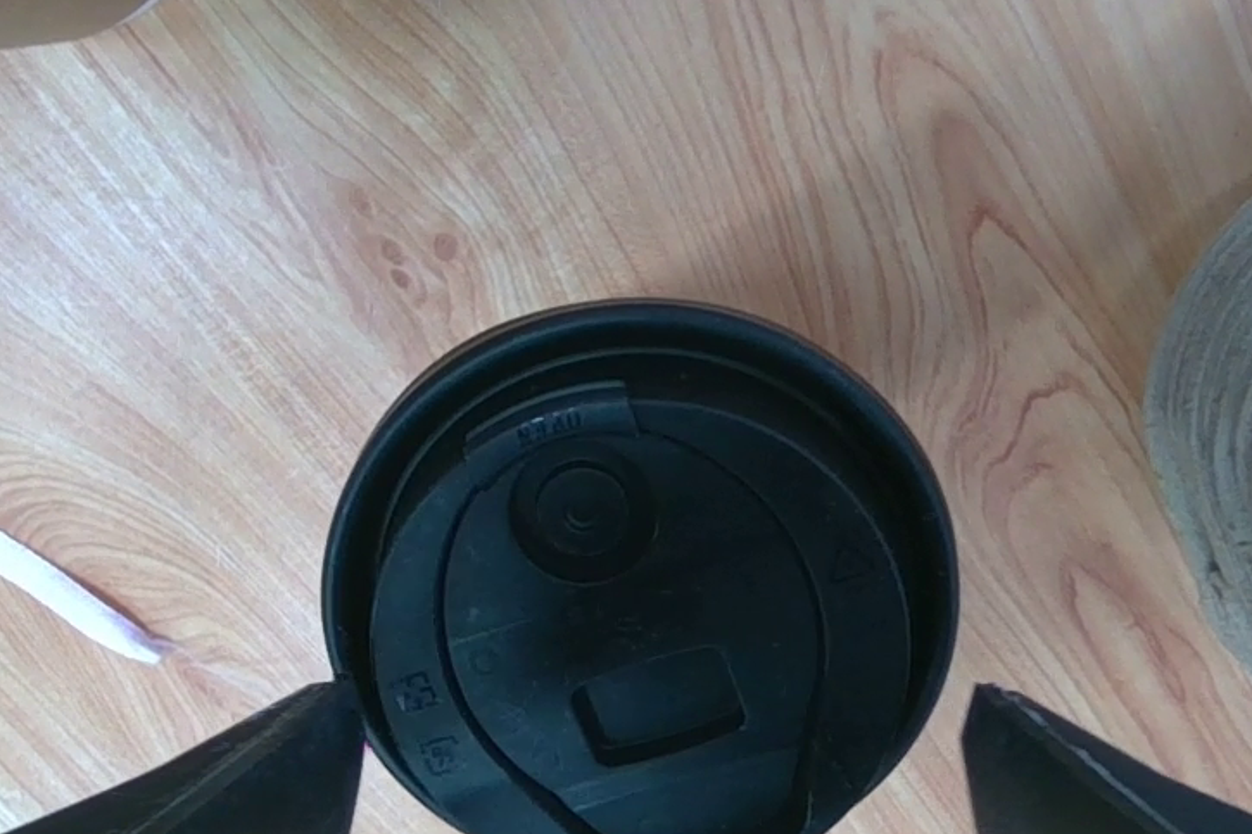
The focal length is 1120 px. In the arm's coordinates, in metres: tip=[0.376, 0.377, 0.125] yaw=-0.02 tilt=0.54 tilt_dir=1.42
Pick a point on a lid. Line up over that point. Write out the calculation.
Lid: at (643, 551)
Where the gripper would land: (658, 707)
Gap right in the picture ≈ -0.001 m
Gap up in the picture ≈ 0.022 m
Picture right, in the arm's axes = (cos(yaw), sin(yaw)) = (cos(-0.02), sin(-0.02)) = (1.000, -0.020)
Picture up, in the arm's axes = (-sin(yaw), cos(yaw)) = (0.020, 1.000)
Move = gap right × picture right + gap up × picture up = -0.001 × (1.000, -0.020) + 0.022 × (0.020, 1.000) = (-0.001, 0.022) m
Target = tip + move = (0.376, 0.377) + (-0.001, 0.022) = (0.375, 0.399) m
Length of the move = √((-0.001)² + 0.022²) = 0.022 m
Lined up before moving (within 0.02 m)? 0.022 ≥ 0.02, so no
